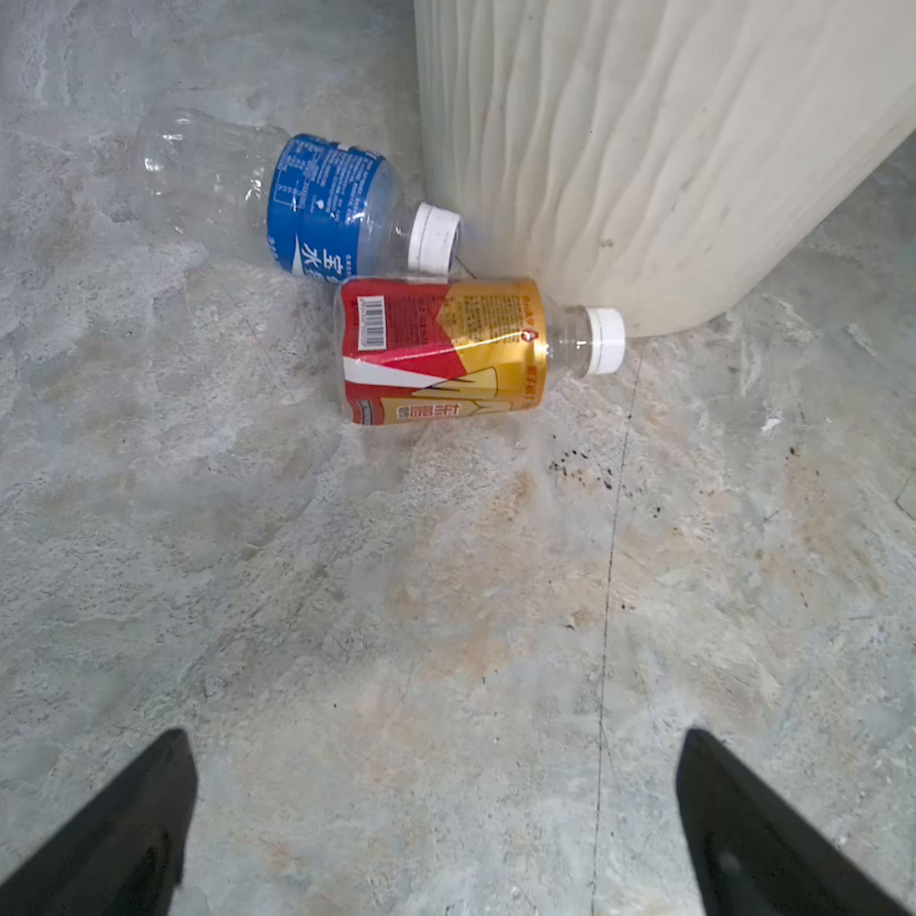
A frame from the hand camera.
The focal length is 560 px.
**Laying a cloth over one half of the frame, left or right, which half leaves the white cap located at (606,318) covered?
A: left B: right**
B

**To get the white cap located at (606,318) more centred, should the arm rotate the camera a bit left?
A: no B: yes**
A

